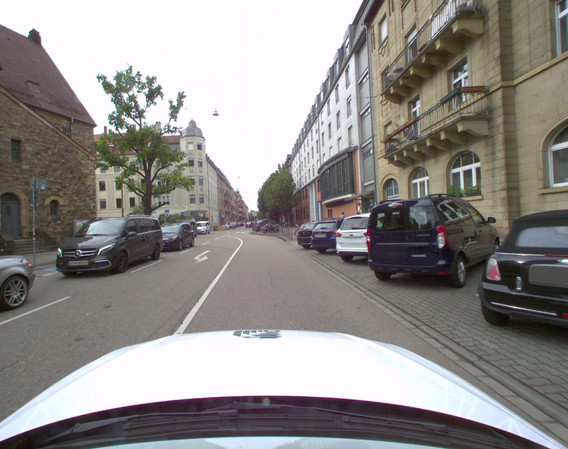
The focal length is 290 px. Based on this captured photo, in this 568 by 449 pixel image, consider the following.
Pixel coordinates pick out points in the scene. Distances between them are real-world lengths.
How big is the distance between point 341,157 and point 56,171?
23522 mm

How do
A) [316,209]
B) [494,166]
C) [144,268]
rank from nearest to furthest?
[144,268] → [494,166] → [316,209]

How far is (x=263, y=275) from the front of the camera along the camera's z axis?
319 inches

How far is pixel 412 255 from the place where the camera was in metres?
5.97

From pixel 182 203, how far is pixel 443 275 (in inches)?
2167

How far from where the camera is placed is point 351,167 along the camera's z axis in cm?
2701

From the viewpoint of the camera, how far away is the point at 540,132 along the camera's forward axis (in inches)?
389

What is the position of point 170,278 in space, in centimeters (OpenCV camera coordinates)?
(-313, 146, 759)

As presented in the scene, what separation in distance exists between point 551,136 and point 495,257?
866 centimetres

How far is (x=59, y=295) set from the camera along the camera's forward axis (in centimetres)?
581

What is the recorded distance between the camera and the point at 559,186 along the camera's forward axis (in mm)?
9360

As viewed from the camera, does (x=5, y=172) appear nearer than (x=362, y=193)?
Yes

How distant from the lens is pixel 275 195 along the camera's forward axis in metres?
50.3

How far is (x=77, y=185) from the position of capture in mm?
19955

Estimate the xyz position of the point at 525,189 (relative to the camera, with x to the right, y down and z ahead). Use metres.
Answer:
(7.88, -1.14, 10.48)

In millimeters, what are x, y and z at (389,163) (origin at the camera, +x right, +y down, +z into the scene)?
(5901, -3456, 17264)

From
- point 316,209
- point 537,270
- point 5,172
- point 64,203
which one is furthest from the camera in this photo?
point 316,209

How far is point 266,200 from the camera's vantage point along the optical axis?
214ft

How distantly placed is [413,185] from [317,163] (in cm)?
2681

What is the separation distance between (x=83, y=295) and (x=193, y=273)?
299cm

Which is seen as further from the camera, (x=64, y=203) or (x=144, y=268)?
(x=64, y=203)

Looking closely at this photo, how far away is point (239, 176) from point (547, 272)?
44.1m

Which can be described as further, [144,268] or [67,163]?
[67,163]
